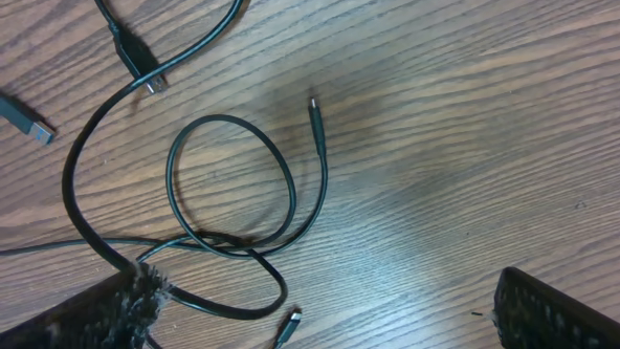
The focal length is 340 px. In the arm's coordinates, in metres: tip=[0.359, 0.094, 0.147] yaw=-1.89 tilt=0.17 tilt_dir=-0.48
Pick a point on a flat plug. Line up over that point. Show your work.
Flat plug: pixel (29, 127)
Spot straight below the gripper: (327, 152)
Gap right in the picture: about -0.205 m
Gap up in the picture: about 0.019 m
Picture right, in the arm's axes = (cos(yaw), sin(yaw)) = (cos(-1.89), sin(-1.89)) = (-0.314, -0.949)
Picture up, in the arm's axes = (-sin(yaw), cos(yaw)) = (0.949, -0.314)
Move = gap right * picture right + gap up * picture up = -0.205 * (-0.314, -0.949) + 0.019 * (0.949, -0.314) = (0.082, 0.189) m
New position = tip + move = (0.359, 0.094) + (0.082, 0.189) = (0.441, 0.283) m
Length of the move = sqrt(0.082^2 + 0.189^2) = 0.206 m
Lined up to begin with (within 0.02 m)? 0.206 >= 0.02, so no
